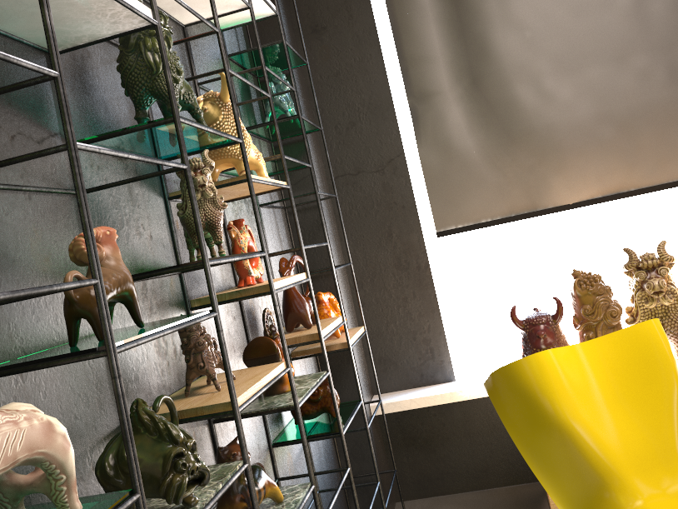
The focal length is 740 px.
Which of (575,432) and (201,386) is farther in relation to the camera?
(575,432)

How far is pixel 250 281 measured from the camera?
2339 millimetres

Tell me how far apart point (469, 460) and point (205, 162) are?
2602 millimetres

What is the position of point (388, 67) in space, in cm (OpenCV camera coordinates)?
(28, -106, 414)

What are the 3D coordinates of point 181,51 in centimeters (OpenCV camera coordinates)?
(-57, -73, 260)

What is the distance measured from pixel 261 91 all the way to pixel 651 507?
5.90ft

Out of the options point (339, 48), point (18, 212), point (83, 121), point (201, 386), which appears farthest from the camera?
point (339, 48)

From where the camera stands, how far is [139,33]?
1769mm

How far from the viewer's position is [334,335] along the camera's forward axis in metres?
3.32

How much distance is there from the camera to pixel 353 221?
393 centimetres

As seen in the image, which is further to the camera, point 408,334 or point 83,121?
point 408,334

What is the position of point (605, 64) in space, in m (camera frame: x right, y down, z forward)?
(1.33, -0.95, 3.68)

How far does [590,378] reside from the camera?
250 centimetres

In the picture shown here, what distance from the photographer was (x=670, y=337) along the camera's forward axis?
3.14 metres

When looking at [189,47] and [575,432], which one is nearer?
[575,432]

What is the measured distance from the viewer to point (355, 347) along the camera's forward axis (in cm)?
372

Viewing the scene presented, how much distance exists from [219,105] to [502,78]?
196 centimetres

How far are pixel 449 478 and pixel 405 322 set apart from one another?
82cm

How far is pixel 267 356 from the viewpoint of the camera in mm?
2288

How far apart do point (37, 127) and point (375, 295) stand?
101 inches

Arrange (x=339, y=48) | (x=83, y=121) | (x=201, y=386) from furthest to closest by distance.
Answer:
1. (x=339, y=48)
2. (x=201, y=386)
3. (x=83, y=121)

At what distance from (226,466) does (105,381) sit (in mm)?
327

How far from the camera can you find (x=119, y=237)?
1.84 metres
